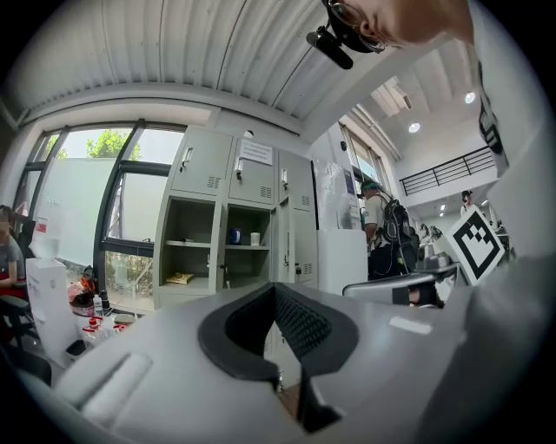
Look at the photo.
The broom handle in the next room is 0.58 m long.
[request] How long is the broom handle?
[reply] The broom handle is 0.58 m long.
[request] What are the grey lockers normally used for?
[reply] Storing belongings
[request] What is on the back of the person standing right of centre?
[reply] A black backpack
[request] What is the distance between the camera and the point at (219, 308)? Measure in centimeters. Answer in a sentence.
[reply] I'd say 6.4 cm.
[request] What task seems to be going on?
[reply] Unclear; nothing is being gripped
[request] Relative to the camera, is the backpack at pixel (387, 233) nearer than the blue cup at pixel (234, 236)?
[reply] No
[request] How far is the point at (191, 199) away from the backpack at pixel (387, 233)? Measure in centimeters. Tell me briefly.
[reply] Roughly 163.3 cm in a straight line.
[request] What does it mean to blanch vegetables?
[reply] Boil briefly, then chill in ice water
